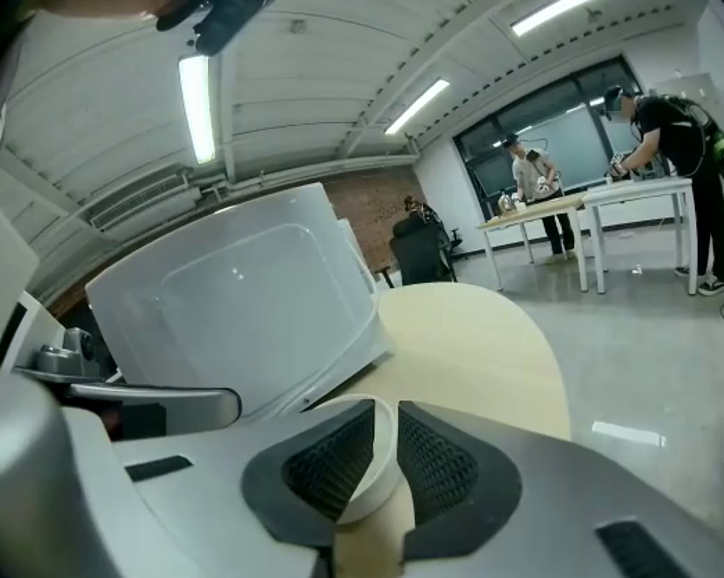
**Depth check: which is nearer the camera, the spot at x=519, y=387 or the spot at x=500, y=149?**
the spot at x=519, y=387

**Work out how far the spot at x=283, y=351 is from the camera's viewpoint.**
approx. 0.22 meters

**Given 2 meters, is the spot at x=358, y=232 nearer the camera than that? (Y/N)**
N

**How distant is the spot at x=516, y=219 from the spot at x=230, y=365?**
approx. 2.10 meters

